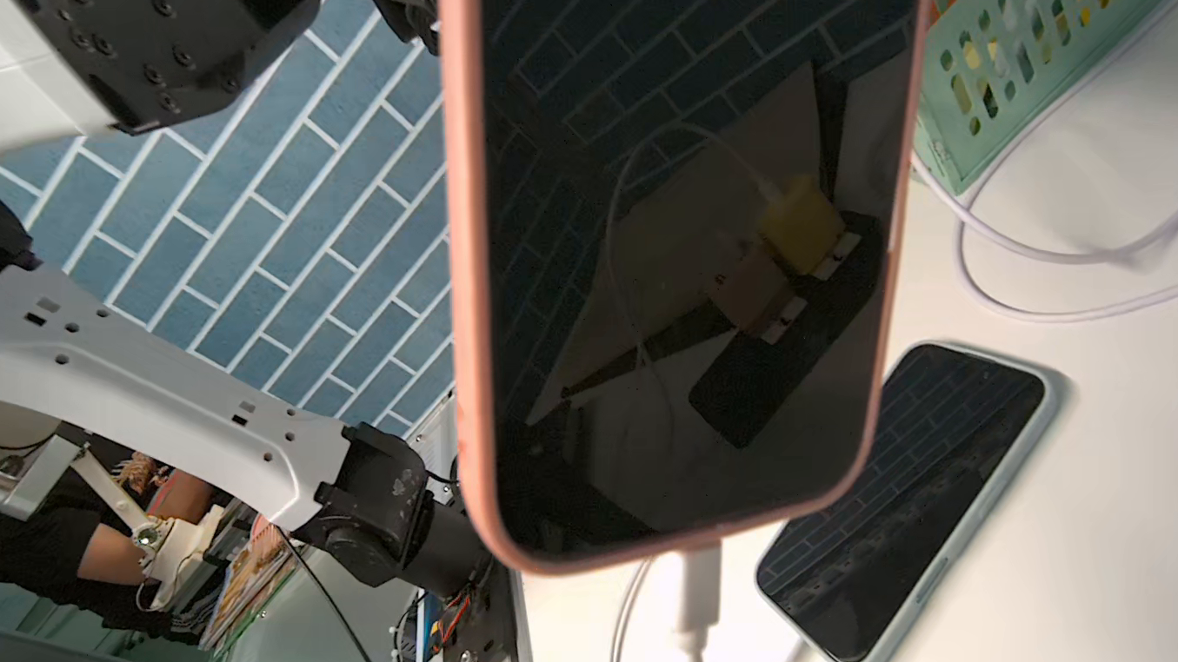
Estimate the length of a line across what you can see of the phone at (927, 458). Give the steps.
Actual size ≈ 15.1 cm
Edges: (805, 637), (998, 356)
Size in the image = √((998 - 805)² + (637 - 356)²) = 341 px
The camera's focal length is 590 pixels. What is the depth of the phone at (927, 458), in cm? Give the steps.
Distance from the camera = focal length · actual size / size in the image = 590 · 15.1 / 341 = 26.1 cm
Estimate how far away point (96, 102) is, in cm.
20.4
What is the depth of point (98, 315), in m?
0.330
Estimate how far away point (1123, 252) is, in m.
0.262
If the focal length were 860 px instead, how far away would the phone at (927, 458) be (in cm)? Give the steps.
Distance from the camera = focal length · actual size / size in the image = 860 · 15.1 / 341 = 38.1 cm
